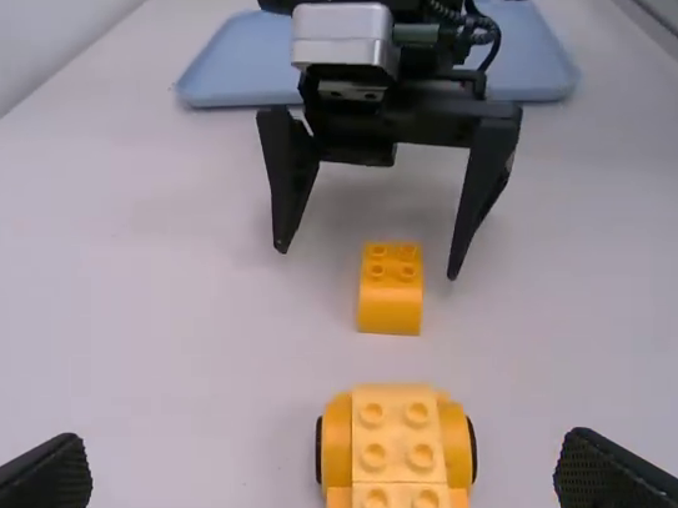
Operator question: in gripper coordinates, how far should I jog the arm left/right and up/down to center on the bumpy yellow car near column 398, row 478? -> 26mm right / 59mm down
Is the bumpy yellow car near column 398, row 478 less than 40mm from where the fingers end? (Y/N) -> N
